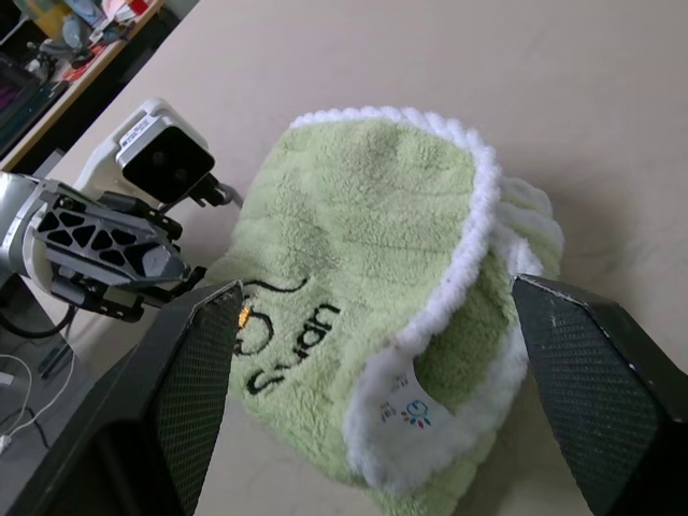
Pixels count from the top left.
[request] which one is more distant point (454, 368) or point (323, 253)
[reply] point (323, 253)
[request] how far away is point (604, 210) from the camera in this shot
[inches] Leave out the unit.
[reply] 6.4
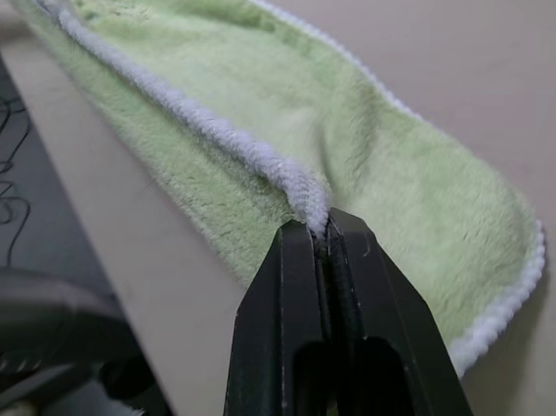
[request] which one is more distant point (172, 242) or point (100, 187)
[reply] point (100, 187)
[request] how far away is point (367, 292) from the camera in this shot
[inches] Leave out the unit.
[reply] 2.6
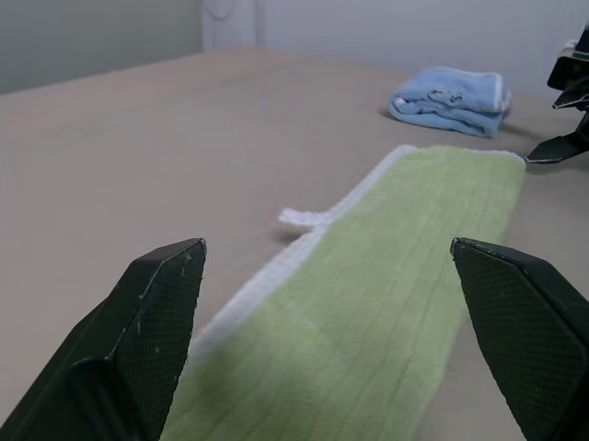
[request] which one is more distant point (153, 368) or point (490, 159)
[reply] point (490, 159)
[request] how far away is point (174, 382) from the camera in this shot
[inches] Leave out the unit.
[reply] 3.0
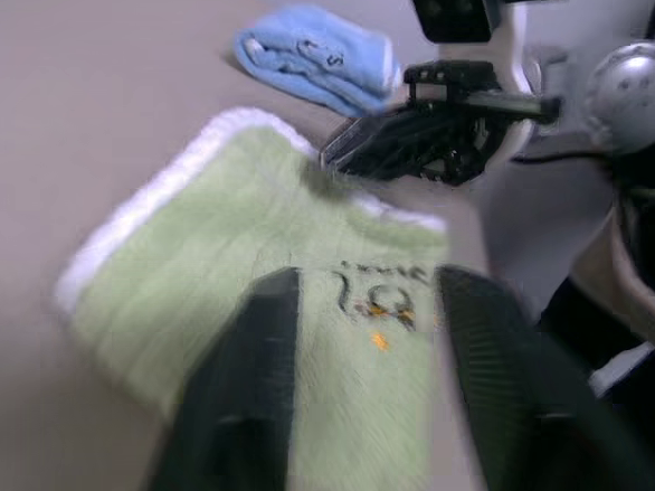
[request] which one is more distant point (472, 283) or point (98, 302)
[reply] point (98, 302)
[request] how far away is point (464, 140) from the camera in this shot
[inches] Leave out the unit.
[reply] 8.9
